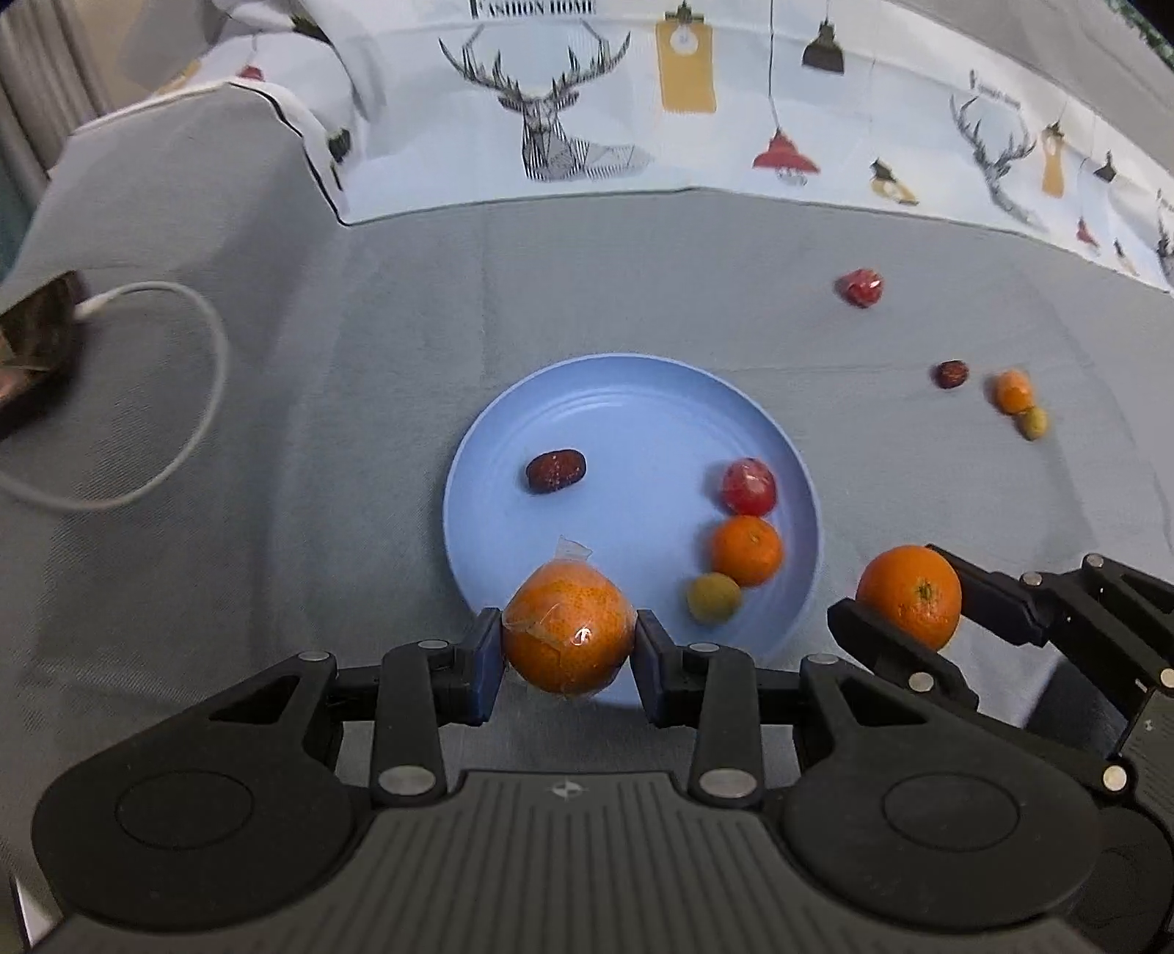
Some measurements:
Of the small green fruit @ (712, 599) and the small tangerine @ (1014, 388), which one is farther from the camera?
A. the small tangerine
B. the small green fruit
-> A
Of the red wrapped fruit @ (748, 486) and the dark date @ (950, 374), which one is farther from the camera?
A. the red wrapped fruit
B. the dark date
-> B
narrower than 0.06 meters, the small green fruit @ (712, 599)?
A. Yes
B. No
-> A
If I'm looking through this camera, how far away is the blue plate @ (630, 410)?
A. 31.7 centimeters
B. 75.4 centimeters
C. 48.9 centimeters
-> A
